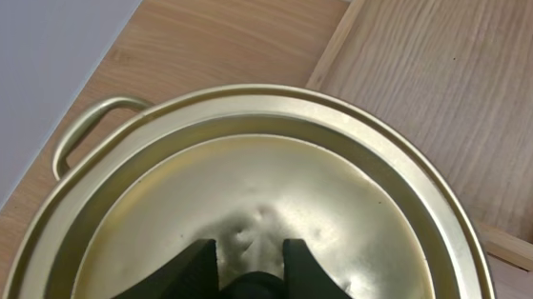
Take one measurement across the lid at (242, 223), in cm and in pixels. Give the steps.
Real size ~ 15.8 cm
Opposite edges: (45, 202), (482, 250)
Size in the image = sqrt((482 - 45)**2 + (250 - 202)**2) = 440 px
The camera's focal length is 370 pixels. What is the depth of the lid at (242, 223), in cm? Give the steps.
Distance from the camera = focal length * real size / size in the image = 370 * 15.8 / 440 = 13.3 cm
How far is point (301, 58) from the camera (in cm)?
25.3
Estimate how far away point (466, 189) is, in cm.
21.4
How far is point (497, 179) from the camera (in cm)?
21.4
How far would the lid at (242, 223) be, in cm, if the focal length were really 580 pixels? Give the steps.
Distance from the camera = focal length * real size / size in the image = 580 * 15.8 / 440 = 20.8 cm
